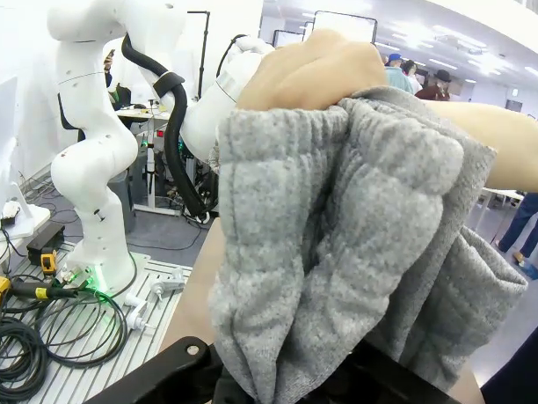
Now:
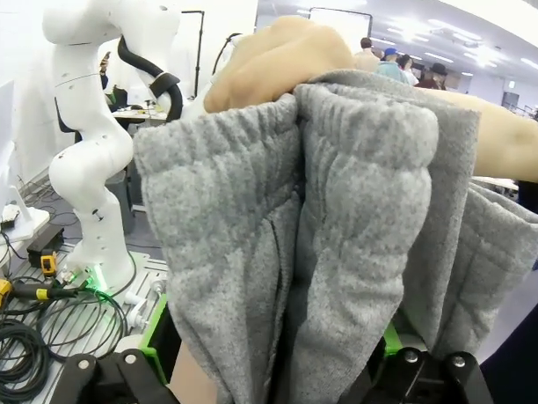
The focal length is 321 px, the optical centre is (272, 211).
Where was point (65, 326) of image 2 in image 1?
[64, 326]
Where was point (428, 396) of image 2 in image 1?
out of view
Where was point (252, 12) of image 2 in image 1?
[257, 14]
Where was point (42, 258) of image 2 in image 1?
[42, 256]
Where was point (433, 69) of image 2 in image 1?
[437, 76]
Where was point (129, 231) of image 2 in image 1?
[130, 230]
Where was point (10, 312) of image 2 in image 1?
[9, 310]
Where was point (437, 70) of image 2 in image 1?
[441, 77]
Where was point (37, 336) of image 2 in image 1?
[35, 335]
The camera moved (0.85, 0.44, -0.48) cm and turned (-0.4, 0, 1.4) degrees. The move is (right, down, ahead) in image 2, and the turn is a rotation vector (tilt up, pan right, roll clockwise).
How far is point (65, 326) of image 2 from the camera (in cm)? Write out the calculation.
In image 1: (64, 326)
Lens distortion: too large to triangulate
Depth by eye ≈ 60.4 cm
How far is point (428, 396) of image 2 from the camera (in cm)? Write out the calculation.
In image 1: out of view, so can't triangulate
Depth by eye ≈ 8.0 cm
